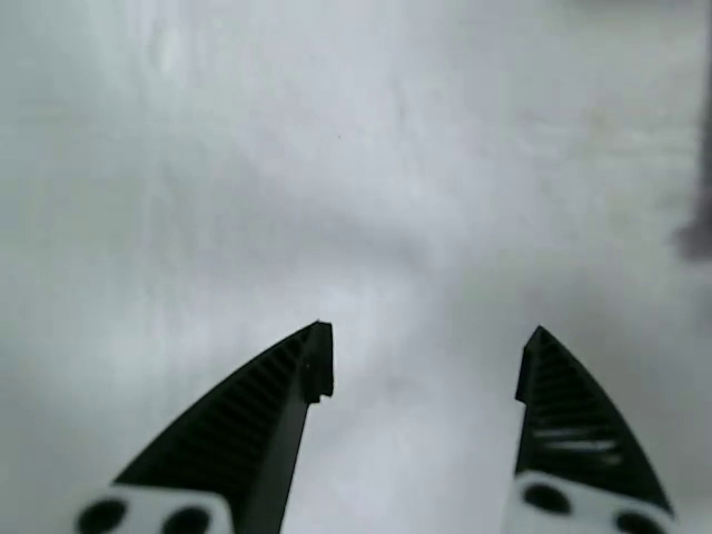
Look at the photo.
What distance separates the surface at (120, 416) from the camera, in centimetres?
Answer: 17.3 centimetres
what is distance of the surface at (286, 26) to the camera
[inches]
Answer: 5.6 inches
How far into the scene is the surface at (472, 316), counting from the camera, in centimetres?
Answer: 16.0 centimetres
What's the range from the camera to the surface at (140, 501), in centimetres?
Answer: 7.4 centimetres
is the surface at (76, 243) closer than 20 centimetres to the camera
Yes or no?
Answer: yes
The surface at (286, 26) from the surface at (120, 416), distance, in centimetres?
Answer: 13.7 centimetres
